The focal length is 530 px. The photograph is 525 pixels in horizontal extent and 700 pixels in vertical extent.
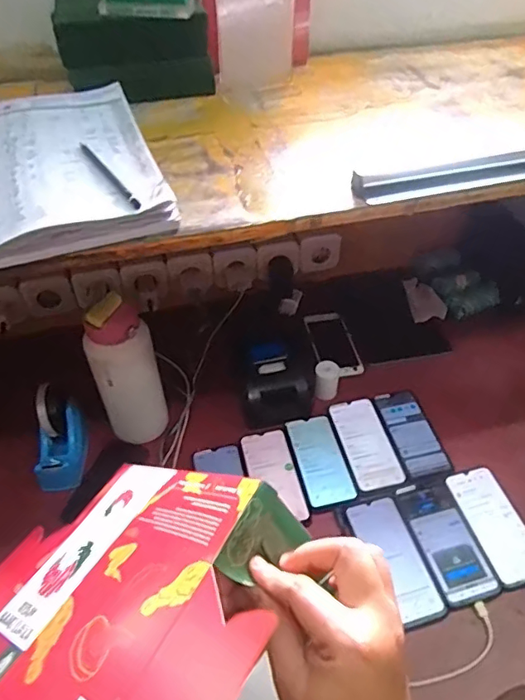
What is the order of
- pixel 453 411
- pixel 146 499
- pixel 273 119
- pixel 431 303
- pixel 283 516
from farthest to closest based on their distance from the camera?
pixel 431 303 > pixel 453 411 > pixel 273 119 > pixel 146 499 > pixel 283 516

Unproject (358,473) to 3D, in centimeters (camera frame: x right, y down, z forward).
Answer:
(14.4, 18.4, 78.9)

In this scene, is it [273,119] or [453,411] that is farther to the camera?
[453,411]

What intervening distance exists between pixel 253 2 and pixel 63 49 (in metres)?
0.24

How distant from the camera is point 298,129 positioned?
658 millimetres

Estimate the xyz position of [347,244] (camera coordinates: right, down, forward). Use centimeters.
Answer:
(16.1, -19.9, 100.1)

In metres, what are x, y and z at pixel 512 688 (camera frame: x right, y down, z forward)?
(0.287, 0.387, 0.603)

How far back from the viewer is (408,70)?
764 mm

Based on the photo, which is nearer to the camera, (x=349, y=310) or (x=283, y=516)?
(x=283, y=516)

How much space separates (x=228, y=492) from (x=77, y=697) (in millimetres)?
132

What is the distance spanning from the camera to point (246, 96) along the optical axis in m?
0.72

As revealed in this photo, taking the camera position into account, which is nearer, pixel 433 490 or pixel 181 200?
pixel 181 200

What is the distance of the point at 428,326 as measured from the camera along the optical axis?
1.09 m

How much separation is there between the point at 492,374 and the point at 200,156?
60.4 cm

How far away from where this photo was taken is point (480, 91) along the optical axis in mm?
724

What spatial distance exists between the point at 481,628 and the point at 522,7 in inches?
37.44

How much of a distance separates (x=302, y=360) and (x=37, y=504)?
1.563 ft

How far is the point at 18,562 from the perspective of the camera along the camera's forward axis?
0.43 m

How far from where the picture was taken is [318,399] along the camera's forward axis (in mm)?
873

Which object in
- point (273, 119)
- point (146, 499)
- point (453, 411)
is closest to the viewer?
point (146, 499)

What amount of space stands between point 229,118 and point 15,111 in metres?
0.25

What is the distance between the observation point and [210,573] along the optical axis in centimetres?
30.0

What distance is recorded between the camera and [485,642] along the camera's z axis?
0.63 metres
